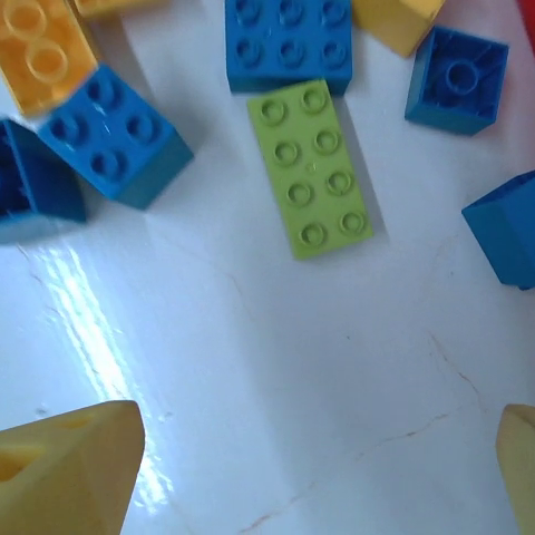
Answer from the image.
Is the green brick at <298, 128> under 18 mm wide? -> no
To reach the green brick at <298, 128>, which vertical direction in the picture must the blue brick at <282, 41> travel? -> down
